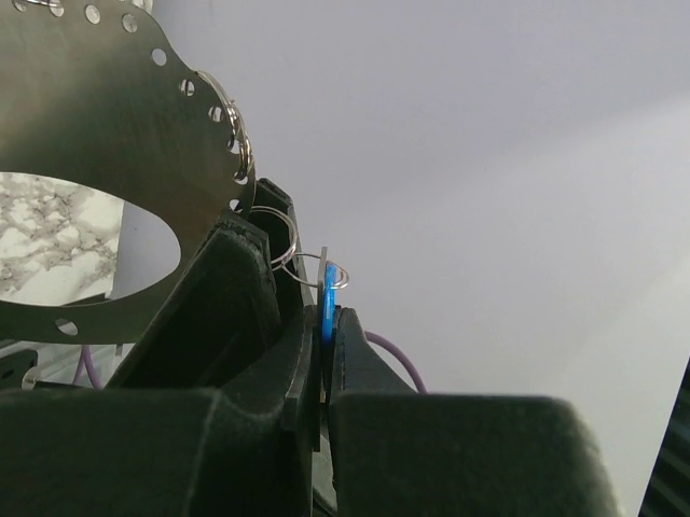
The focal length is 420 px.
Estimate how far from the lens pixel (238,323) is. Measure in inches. 4.9 in
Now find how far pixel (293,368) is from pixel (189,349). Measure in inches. 2.3 in
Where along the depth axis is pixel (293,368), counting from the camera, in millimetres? 88 mm
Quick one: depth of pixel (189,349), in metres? 0.132 m
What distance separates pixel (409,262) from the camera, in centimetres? 67.8 cm
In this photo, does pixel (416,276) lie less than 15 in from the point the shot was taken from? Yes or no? no
